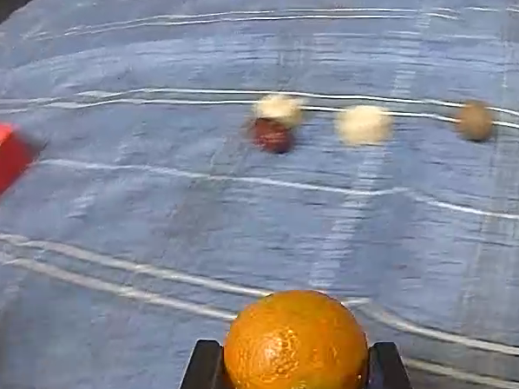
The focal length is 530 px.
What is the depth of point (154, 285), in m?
0.239
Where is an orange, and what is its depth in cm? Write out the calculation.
Pixel: (297, 348)
Edge pixels: (224, 361), (366, 361)
Span in pixels = 366 - 224 = 142 px
Actual span ≈ 3.0 cm
Depth = focal length · actual span / span in pixels = 530 · 3.0 / 142 = 11.2 cm
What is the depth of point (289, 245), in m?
0.241
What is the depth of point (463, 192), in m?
0.244
